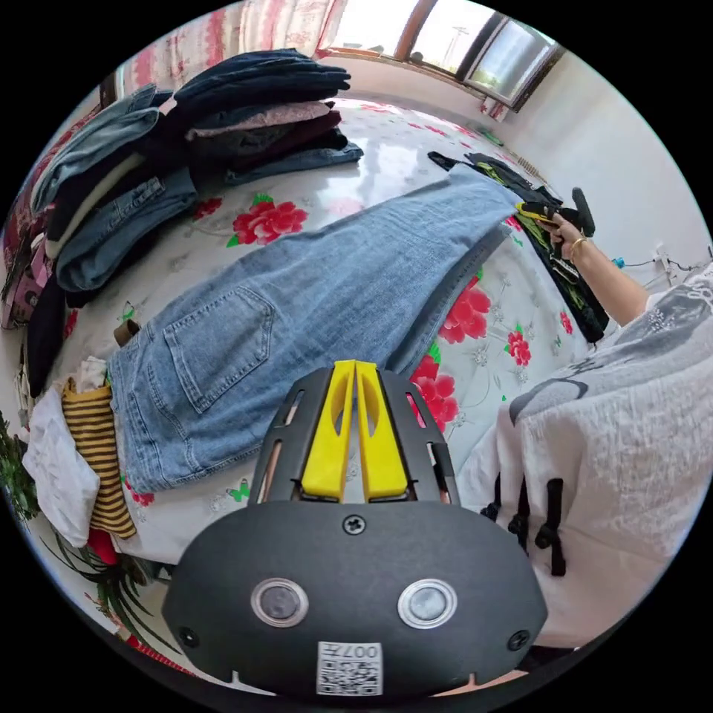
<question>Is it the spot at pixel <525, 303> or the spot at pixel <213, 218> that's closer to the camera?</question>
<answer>the spot at pixel <213, 218></answer>
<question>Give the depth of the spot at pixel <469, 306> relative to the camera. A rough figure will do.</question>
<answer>approx. 40 cm</answer>
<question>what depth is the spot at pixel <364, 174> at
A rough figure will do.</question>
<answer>approx. 47 cm</answer>
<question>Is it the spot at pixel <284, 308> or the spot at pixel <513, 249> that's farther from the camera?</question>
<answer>the spot at pixel <513, 249></answer>
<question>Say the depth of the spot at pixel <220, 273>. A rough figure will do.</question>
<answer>approx. 33 cm</answer>
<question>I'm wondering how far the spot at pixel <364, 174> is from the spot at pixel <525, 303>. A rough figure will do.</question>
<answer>approx. 59 cm</answer>
